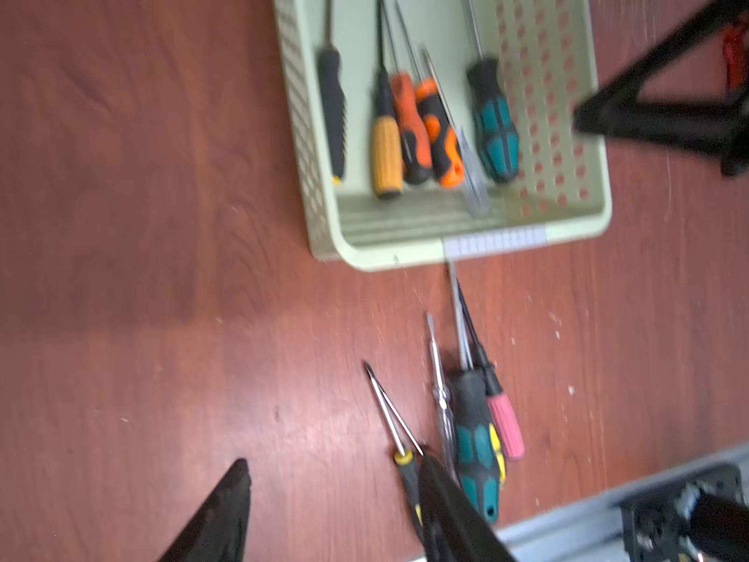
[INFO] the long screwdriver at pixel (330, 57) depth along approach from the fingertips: 22.9 centimeters.
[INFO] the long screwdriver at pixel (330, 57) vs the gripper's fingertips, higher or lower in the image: Higher.
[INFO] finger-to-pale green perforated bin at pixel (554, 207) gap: 26.7 centimeters.
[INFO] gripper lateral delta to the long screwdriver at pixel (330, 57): Left: 0.2 centimeters.
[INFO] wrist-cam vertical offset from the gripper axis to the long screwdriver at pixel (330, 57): Up: 12.8 centimeters.
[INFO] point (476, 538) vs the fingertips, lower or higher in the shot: Lower.
